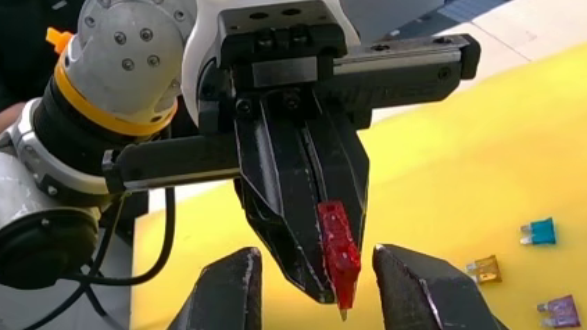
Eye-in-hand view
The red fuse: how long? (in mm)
24 millimeters.

